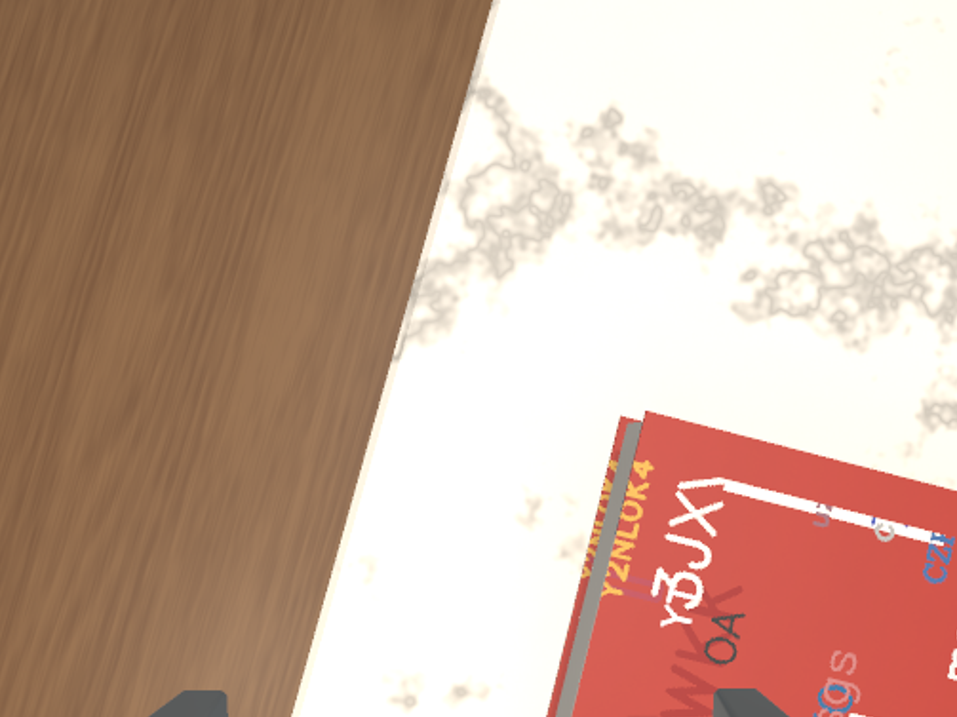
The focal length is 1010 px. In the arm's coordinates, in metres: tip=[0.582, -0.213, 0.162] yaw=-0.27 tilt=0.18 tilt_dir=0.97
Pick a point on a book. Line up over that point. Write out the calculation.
Book: at (839, 636)
Going straight down, the gripper lands at: (459, 622)
Offset right in the picture ≈ 0.081 m
Offset up in the picture ≈ 0.002 m
Picture right, in the arm's axes = (cos(yaw), sin(yaw)) = (cos(-0.27), sin(-0.27)) = (0.964, -0.267)
Picture up, in the arm's axes = (-sin(yaw), cos(yaw)) = (0.267, 0.964)
Move = offset right * picture right + offset up * picture up = 0.081 * (0.964, -0.267) + 0.002 * (0.267, 0.964) = (0.079, -0.020) m
Goal = tip + move = (0.582, -0.213) + (0.079, -0.020) = (0.661, -0.233) m
Length of the move = sqrt(0.079^2 + (-0.020)^2) = 0.081 m
Lined up before moving (within 0.02 m)? 0.081 >= 0.02, so no
